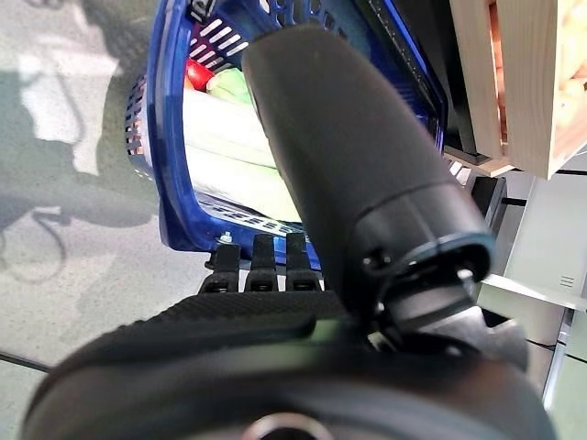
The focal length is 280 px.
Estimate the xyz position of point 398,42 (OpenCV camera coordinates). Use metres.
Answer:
(0.135, -0.214, 0.346)

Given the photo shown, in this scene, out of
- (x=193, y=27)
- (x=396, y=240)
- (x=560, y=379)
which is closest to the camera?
(x=396, y=240)

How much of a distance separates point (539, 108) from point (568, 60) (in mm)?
67

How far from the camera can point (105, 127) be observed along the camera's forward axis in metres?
0.423

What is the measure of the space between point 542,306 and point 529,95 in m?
1.594

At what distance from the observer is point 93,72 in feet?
1.305

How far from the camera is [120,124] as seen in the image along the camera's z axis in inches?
17.20

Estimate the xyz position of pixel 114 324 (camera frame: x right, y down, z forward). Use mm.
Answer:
(-302, 190, 479)

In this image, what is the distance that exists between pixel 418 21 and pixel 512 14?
112 millimetres

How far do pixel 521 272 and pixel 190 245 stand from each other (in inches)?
69.21

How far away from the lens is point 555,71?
0.980 ft

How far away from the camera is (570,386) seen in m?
1.296

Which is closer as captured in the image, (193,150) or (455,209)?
(455,209)

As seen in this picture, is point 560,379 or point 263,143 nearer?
point 263,143

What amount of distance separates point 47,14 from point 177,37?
0.343 meters

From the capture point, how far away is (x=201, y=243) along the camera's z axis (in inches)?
8.11

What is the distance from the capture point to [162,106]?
169mm

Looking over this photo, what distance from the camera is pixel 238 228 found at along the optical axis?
22.4 cm

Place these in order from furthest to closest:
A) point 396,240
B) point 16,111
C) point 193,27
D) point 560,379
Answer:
point 560,379
point 16,111
point 193,27
point 396,240

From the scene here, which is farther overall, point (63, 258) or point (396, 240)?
point (63, 258)

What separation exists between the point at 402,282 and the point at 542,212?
75.20 inches

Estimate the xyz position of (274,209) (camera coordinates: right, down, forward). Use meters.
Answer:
(-0.024, -0.009, 0.452)

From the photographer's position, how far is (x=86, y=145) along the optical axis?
0.410 meters
